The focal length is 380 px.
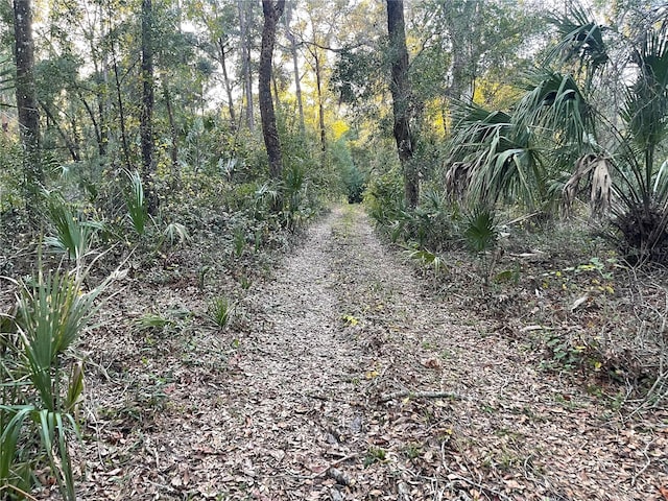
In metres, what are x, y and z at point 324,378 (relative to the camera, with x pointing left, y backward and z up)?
(0.09, -3.32, -1.12)

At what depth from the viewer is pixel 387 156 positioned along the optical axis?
14.7 metres

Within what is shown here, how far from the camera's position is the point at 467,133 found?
16.4 ft

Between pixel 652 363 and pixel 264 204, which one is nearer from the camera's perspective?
pixel 652 363

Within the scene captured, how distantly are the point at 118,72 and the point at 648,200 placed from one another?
28.4 feet

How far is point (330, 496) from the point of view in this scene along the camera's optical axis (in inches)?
82.0

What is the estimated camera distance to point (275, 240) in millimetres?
7656

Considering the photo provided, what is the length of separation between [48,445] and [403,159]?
8.87 meters

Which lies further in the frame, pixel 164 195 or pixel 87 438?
pixel 164 195

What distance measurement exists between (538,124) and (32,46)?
7.81m

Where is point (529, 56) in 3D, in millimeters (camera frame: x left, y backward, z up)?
(-4292, -8320, 4246)

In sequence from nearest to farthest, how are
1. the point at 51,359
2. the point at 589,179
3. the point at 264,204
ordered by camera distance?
the point at 51,359 → the point at 589,179 → the point at 264,204

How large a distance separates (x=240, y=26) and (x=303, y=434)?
58.9 ft

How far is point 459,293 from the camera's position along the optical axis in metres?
5.33

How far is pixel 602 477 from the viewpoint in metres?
2.21

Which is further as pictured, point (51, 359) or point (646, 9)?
point (646, 9)

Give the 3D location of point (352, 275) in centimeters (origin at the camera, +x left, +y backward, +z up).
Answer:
(-31, -645, -42)

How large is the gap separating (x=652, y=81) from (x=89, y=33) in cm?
860

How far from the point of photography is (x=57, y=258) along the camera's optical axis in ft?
14.2

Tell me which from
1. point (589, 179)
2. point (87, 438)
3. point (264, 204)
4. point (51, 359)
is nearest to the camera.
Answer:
point (51, 359)

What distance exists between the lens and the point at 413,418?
2.61m

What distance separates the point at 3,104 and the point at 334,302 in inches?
183

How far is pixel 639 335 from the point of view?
320 centimetres
